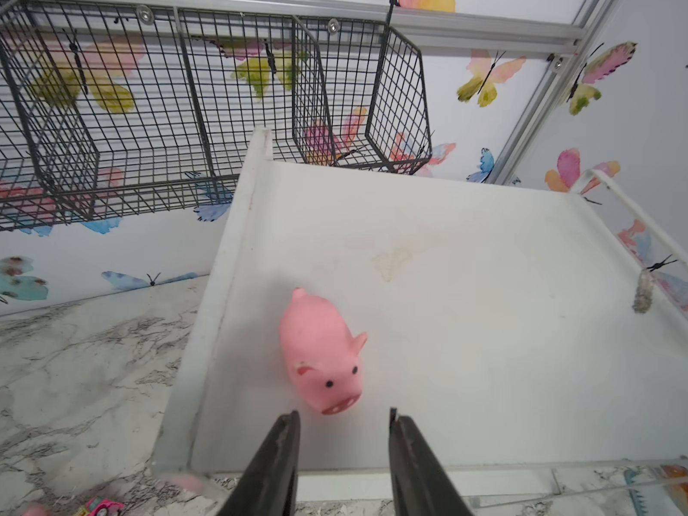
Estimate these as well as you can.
> How far apart are the jaw tips and the pink pig near (321, 349)?
2.6 cm
